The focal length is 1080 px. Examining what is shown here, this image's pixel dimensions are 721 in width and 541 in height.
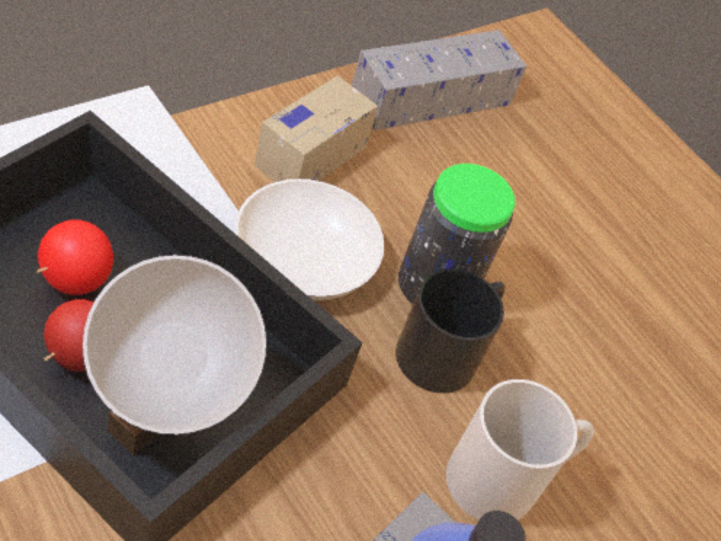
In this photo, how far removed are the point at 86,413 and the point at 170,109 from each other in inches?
59.30

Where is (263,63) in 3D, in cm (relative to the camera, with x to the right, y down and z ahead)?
(-22.9, -49.2, 254.5)

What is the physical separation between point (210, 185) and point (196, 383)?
29.6 centimetres

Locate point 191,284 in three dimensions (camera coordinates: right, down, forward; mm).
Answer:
(-150, 12, 950)

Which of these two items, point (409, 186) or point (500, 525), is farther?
point (409, 186)

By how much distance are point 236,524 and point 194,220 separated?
29.8 cm

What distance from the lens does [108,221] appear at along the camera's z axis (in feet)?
3.642

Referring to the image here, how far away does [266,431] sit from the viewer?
93.5 centimetres

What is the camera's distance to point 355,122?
3.900 feet

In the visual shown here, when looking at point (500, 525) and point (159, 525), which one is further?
point (159, 525)

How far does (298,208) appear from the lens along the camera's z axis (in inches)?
45.76

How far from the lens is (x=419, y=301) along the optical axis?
101.4 centimetres

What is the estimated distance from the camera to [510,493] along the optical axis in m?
0.946

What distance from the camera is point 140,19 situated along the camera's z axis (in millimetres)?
2549

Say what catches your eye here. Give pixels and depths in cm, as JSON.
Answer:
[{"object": "box", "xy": [438, 77], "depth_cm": 126.6}, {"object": "bowl", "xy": [175, 345], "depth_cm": 95.6}, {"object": "mug", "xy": [521, 434], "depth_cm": 101.9}]

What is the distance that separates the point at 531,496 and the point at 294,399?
22.7 cm

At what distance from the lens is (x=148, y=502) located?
2.800ft
